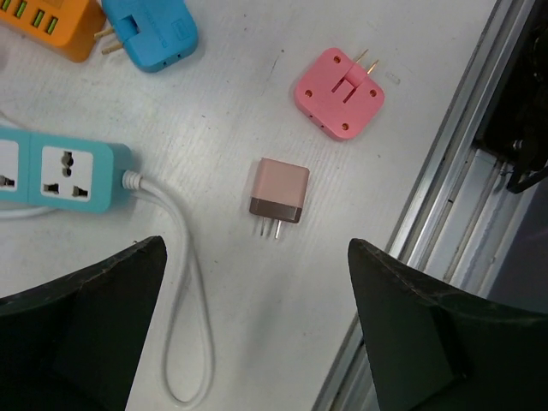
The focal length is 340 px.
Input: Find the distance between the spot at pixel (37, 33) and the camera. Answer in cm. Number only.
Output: 23.0
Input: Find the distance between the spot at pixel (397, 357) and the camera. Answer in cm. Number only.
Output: 9.4
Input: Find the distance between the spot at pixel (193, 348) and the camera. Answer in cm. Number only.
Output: 29.0
